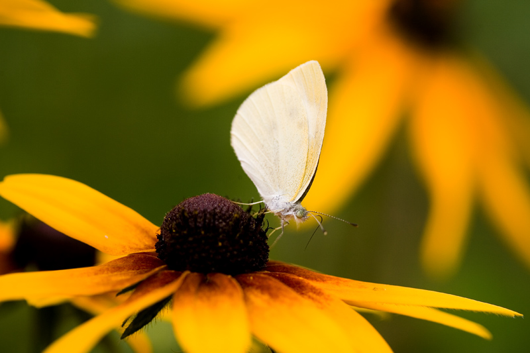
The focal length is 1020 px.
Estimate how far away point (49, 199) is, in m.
0.162
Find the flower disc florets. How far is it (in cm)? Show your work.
Position in the image: (212, 237)
Opposite edges: (161, 230), (267, 245)
Size in pixels = √((267 − 161)² + (245 − 230)²) = 107 px
True size ≈ 1.8 cm
Distance = focal length × true size ÷ size in pixels = 1020 × 1.8 ÷ 107 = 17.2 cm
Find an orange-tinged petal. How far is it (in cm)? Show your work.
Position in the image: (386, 293)
Opposite edges: (265, 269), (519, 314)
Size in pixels = √((519 − 265)² + (314 − 269)²) = 258 px
True size ≈ 4.0 cm
Distance = focal length × true size ÷ size in pixels = 1020 × 4.0 ÷ 258 = 15.8 cm
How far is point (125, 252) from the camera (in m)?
0.165
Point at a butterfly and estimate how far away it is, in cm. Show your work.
Position in the image: (283, 138)
Opposite edges: (282, 226), (293, 69)
Size in pixels = √((293 − 282)² + (226 − 69)²) = 157 px
True size ≈ 2.9 cm
Distance = focal length × true size ÷ size in pixels = 1020 × 2.9 ÷ 157 = 18.8 cm
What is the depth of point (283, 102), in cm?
18.9
